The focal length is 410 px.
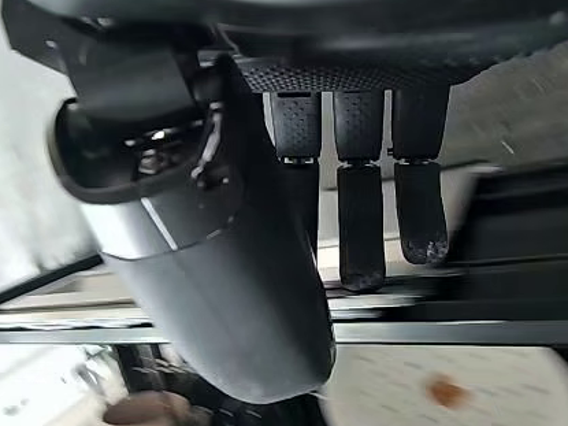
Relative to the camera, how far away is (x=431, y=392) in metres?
0.324

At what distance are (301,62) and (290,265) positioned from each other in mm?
39

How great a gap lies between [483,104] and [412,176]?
571 millimetres

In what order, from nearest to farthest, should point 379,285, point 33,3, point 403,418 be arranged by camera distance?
1. point 33,3
2. point 379,285
3. point 403,418

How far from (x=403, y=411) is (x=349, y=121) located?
0.295 m

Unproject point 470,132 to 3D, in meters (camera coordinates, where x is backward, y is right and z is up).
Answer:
(-0.637, 0.297, 0.129)

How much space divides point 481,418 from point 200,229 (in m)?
0.330

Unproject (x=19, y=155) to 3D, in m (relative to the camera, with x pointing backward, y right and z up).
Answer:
(-1.190, -0.722, 0.159)

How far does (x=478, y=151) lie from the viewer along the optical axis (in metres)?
0.641

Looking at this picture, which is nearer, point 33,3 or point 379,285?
point 33,3

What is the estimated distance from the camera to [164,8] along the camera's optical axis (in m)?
0.053

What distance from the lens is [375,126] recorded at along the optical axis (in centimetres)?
13.3

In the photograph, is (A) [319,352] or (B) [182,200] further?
(A) [319,352]

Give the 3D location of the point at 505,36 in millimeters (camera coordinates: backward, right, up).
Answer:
(-51, 29, 23)

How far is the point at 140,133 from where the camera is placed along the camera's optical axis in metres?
0.065

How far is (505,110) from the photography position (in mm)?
604

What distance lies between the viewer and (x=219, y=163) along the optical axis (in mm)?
66

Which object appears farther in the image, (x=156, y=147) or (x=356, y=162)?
(x=356, y=162)

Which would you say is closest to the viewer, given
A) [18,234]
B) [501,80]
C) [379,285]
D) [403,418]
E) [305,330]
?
[305,330]

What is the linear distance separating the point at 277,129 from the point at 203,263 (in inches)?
2.93

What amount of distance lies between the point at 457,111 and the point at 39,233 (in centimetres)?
119.6

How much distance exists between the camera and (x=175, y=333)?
8.3 cm

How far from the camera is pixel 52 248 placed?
1.268m
